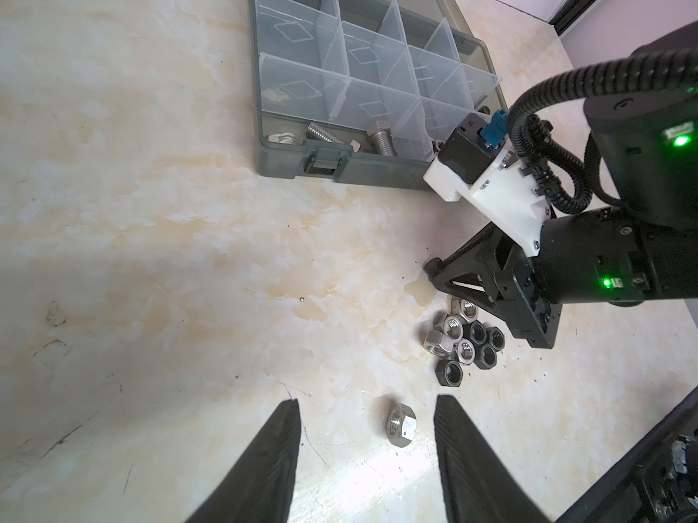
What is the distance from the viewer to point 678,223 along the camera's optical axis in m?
0.12

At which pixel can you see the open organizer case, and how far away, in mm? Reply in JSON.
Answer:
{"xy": [350, 167], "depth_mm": 247}

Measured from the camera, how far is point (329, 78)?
23.7 centimetres

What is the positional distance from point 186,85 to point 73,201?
0.397 feet

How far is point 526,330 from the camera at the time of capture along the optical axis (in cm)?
19.4

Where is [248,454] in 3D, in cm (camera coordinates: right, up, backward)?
(-2.3, -4.2, -7.1)

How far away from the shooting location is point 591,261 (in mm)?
167

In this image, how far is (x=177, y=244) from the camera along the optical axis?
0.21 metres

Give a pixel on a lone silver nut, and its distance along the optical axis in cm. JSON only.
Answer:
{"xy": [400, 425], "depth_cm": 21.7}

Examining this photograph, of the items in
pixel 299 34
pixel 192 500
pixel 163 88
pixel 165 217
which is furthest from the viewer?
pixel 299 34

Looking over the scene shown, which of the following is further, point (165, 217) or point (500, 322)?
point (500, 322)

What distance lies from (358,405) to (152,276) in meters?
0.17

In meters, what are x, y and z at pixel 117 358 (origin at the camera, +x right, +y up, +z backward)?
(-0.138, -0.054, -0.185)

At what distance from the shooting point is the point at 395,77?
0.30 meters

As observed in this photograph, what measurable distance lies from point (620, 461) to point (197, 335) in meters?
0.45

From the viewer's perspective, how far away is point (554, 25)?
0.64 meters

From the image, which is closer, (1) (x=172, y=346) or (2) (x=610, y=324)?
(1) (x=172, y=346)

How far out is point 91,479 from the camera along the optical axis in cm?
16.8

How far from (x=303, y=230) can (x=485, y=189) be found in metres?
0.15
